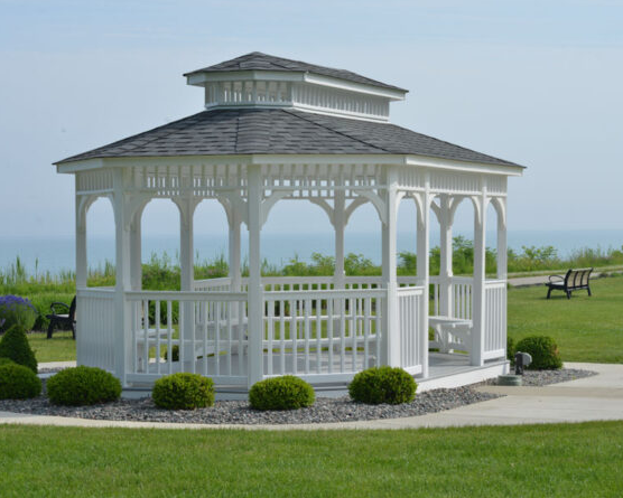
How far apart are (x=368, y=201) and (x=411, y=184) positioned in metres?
2.02

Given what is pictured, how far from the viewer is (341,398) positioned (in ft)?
37.7

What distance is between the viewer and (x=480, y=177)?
13.7 metres

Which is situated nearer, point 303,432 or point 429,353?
point 303,432

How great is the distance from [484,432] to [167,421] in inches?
123

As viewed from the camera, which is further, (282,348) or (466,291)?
(466,291)

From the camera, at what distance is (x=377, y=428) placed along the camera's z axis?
975cm

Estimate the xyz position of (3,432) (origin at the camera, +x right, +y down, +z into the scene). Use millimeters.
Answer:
(-2772, 1656, 9416)

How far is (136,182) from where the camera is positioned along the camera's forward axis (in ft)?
39.9

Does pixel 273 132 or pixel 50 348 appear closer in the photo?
pixel 273 132

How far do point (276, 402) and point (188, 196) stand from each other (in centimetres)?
387

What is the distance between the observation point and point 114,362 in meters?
12.2

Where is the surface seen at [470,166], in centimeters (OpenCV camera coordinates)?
(198, -104, 1308)

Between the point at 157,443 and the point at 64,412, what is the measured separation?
235 cm

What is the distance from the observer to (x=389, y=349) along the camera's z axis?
1191cm

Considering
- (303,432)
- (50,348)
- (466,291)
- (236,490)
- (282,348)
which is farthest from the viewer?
(50,348)

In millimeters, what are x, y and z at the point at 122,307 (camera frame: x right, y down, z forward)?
(-2175, 671, 12044)

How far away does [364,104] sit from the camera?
14495mm

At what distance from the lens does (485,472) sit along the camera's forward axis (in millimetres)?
7801

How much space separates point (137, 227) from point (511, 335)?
859cm

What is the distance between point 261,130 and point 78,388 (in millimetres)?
3571

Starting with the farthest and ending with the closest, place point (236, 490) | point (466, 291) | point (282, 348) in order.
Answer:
point (466, 291) → point (282, 348) → point (236, 490)

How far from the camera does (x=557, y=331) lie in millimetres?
20355
